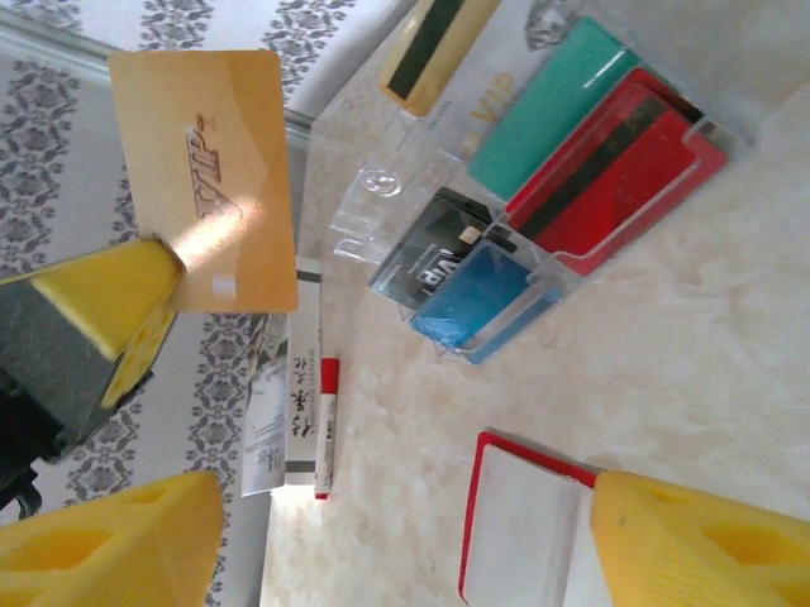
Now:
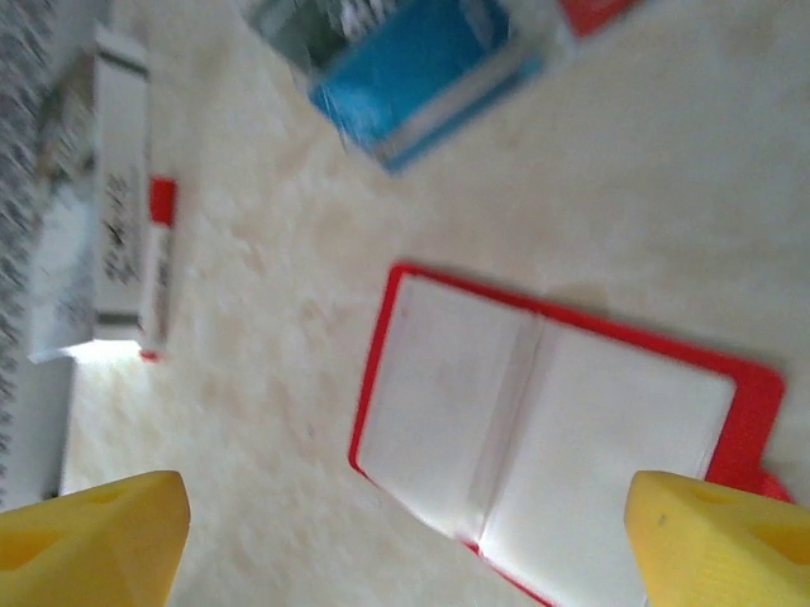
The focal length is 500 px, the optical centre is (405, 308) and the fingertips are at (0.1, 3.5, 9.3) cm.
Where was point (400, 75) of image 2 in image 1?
[466, 308]
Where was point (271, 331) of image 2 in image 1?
[404, 481]
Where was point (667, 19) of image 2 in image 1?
[635, 263]
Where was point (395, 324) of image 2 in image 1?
[482, 481]
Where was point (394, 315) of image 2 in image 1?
[481, 474]
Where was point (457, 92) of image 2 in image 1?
[508, 312]
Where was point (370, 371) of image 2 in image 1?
[468, 518]
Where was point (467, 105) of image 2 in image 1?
[517, 317]
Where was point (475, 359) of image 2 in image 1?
[536, 512]
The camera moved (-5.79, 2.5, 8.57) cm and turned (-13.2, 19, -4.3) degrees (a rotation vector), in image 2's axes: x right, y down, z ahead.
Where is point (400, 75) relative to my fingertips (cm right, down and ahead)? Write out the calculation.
Match in image 1: (466, 308)
Lens distortion: small
Without the rotation = (466, 308) rotated by (13.2, -19, 4.3) degrees = (301, 187)
Shift in y = 187 - 75 = 112 px
Pixels from centre = 187 - 308 = -121 px
Depth = (focal length * move down - pixels from centre * move ahead) / shift = (500 * 2.5 - (-121) * 8.57) / 112 = (1250 - (-1036.97)) / 112 = 2286.97 / 112 = 20.4 cm
Right of the camera = (x - centre x) * depth / focal length = (400 - 405) * 20.4 / 500 = -0.2 cm
Down from the camera = (y - centre y) * depth / focal length = (75 - 308) * 20.4 / 500 = -9.5 cm
From the fingertips = (right, down, depth) - fingertips = (-0.2, -9.5, 20.4) - (0.1, 3.5, 9.3) = (-0.3, -13.0, 11.1) cm
Would the fingertips close on that exact spot? no
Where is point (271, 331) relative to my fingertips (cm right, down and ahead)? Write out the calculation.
Match in image 1: (404, 481)
Lens distortion: small
Without the rotation = (404, 481) rotated by (13.2, -19, 4.3) degrees = (227, 358)
Shift in x = 227 - 271 = -44 px
Pixels from centre = 227 - 405 = -178 px
Depth = (focal length * move right - pixels from centre * move ahead) / shift = (500 * (-5.79) - (-178) * 8.57) / (-44) = (-2895 - (-1525.46)) / (-44) = -1369.54 / (-44) = 31.1 cm
Right of the camera = (x - centre x) * depth / focal length = (271 - 405) * 31.1 / 500 = -8.3 cm
Down from the camera = (y - centre y) * depth / focal length = (331 - 308) * 31.1 / 500 = 1.4 cm
From the fingertips = (right, down, depth) - fingertips = (-8.3, 1.4, 31.1) - (0.1, 3.5, 9.3) = (-8.4, -2.1, 21.8) cm
Would the fingertips close on that exact spot? no
